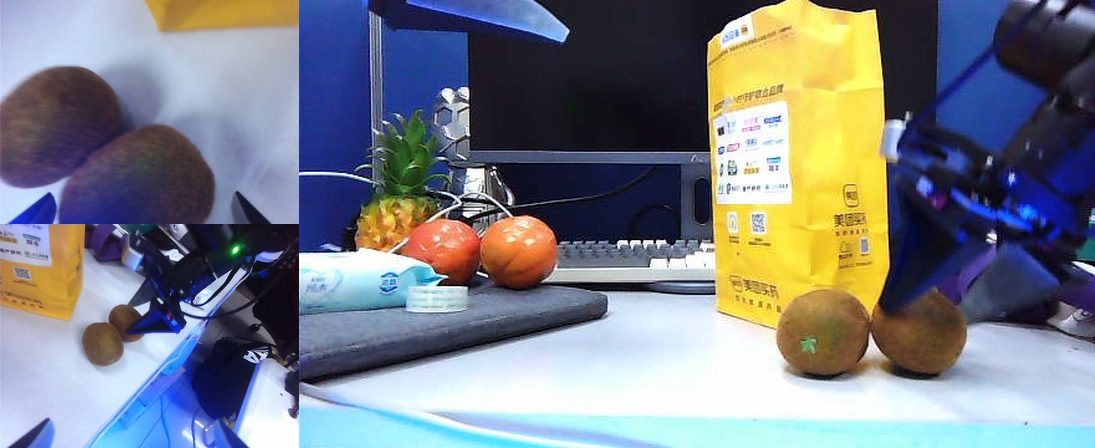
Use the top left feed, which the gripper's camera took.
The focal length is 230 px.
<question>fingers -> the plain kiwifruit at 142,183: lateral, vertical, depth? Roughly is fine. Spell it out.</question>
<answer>Left zero millimetres, up nine millimetres and back one millimetre.</answer>
